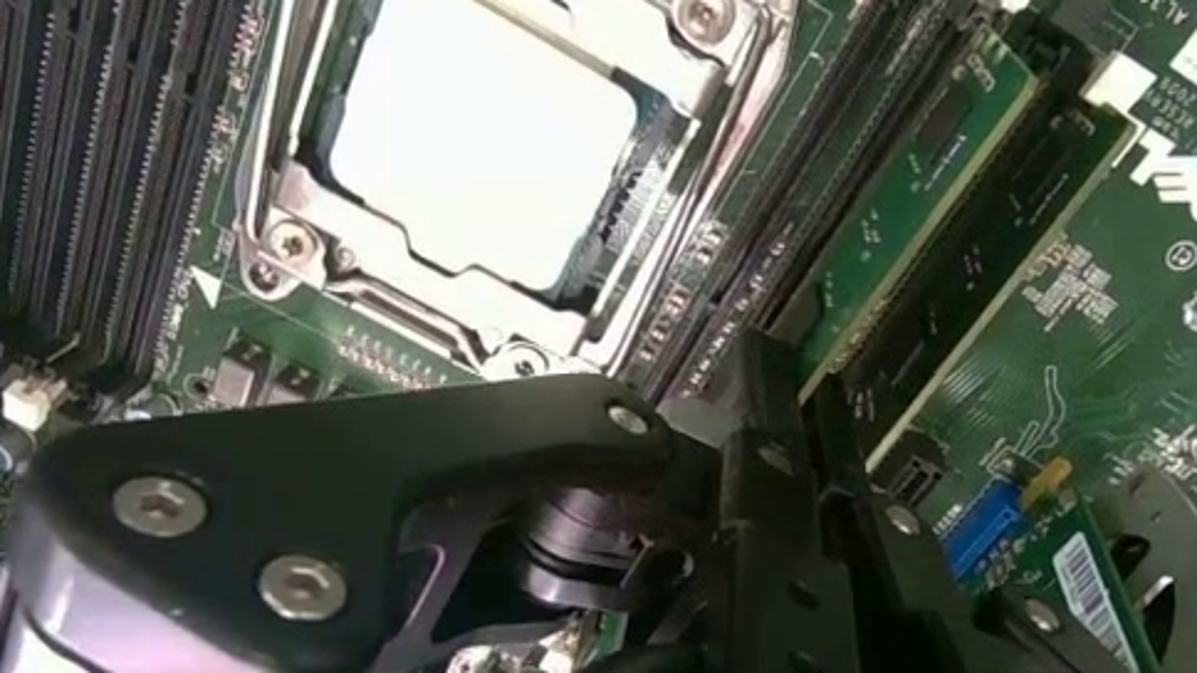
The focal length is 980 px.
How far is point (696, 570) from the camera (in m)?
0.107
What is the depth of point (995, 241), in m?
0.148
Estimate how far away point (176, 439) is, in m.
0.078
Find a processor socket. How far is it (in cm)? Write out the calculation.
Location: (528, 82)
Endpoints: (284, 63), (734, 169)
Size in the image = √((734 − 284)² + (169 − 63)²) = 462 px
Real size ≈ 7.6 cm
Depth = focal length × real size / size in the image = 980 × 7.6 / 462 = 16.1 cm
